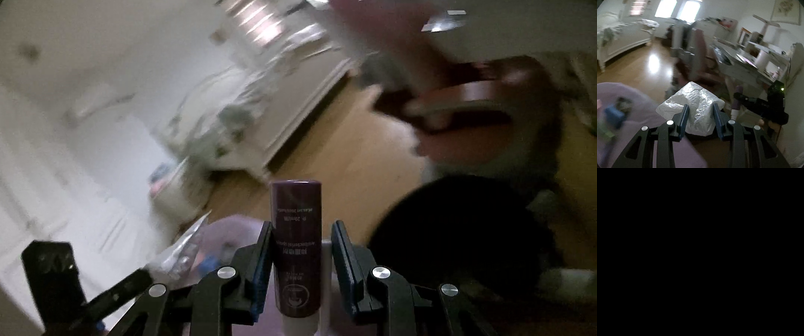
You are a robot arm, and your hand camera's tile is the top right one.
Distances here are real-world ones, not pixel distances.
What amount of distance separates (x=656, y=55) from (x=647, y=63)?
443mm

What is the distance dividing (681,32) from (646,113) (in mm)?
621

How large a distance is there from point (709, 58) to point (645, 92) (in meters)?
0.868

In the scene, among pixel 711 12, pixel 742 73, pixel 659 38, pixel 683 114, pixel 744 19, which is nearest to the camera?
pixel 683 114

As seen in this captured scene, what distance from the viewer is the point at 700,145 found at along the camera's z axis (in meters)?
0.638

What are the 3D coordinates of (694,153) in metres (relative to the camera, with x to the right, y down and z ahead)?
(-0.014, 0.173, 0.163)

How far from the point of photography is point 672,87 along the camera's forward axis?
892 mm

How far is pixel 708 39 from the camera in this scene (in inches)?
78.68

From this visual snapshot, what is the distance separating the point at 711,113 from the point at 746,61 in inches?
11.98

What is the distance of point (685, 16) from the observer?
2469mm

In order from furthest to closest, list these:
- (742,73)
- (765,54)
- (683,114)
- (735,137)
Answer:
1. (742,73)
2. (765,54)
3. (683,114)
4. (735,137)

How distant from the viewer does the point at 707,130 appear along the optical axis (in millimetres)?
104

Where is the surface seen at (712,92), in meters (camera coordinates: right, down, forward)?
(0.084, 0.062, 0.604)

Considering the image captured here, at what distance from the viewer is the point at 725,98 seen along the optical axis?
4.423 feet

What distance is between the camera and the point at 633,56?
1348 mm

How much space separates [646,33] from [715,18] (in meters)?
1.974

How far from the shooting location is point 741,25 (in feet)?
5.515

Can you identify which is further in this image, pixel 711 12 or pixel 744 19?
pixel 711 12

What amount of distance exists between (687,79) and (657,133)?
60.1cm

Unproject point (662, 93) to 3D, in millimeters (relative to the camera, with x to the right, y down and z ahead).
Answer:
(-475, 114, 989)

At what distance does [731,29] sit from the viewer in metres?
1.986

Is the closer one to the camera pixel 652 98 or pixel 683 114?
pixel 683 114

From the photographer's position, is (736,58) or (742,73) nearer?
(736,58)
